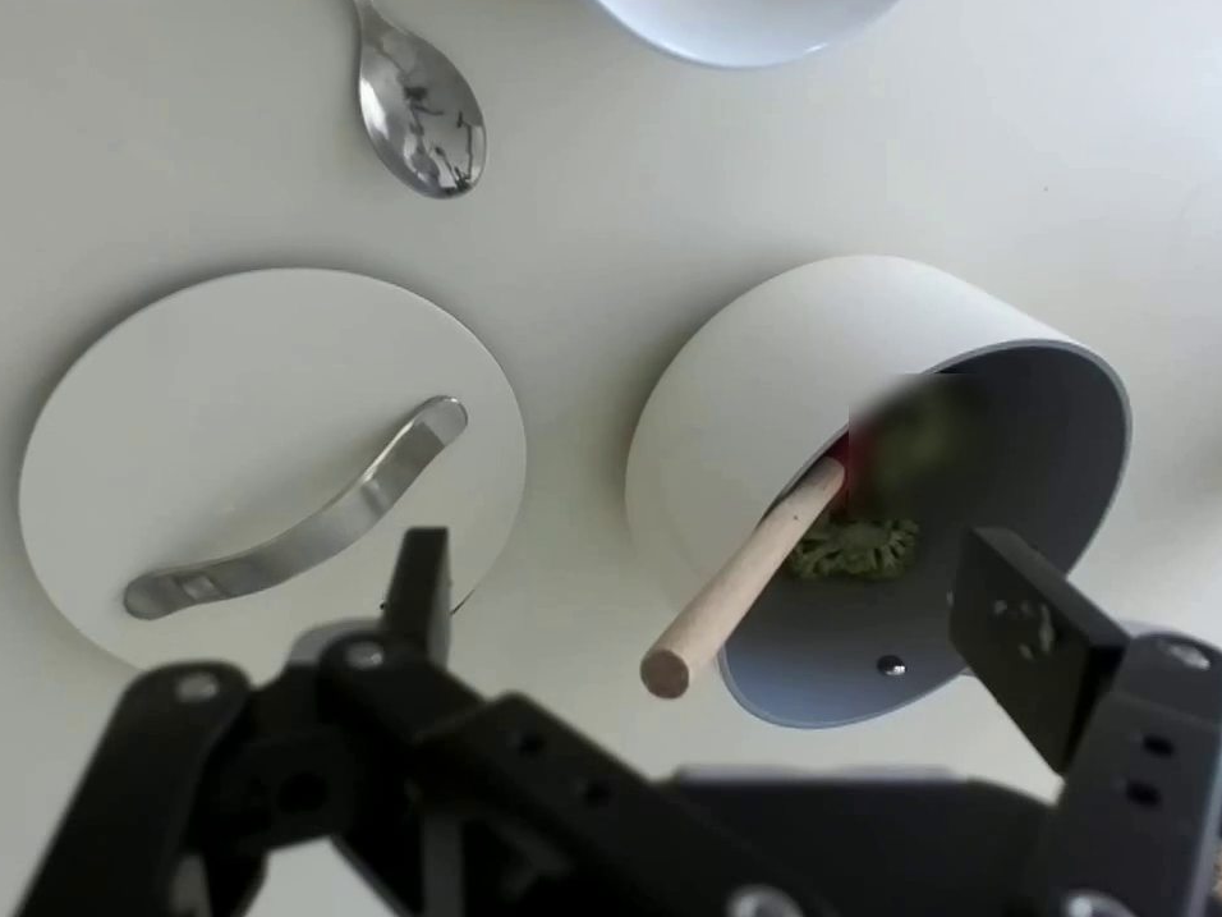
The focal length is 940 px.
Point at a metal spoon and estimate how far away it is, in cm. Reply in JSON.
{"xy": [422, 113], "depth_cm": 30.9}
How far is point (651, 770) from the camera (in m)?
0.621
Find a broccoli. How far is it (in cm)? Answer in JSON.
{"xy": [854, 548], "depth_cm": 49.4}
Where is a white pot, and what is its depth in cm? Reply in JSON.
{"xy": [866, 320], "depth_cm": 36.3}
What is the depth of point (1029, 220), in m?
0.479
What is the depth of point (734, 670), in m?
0.410
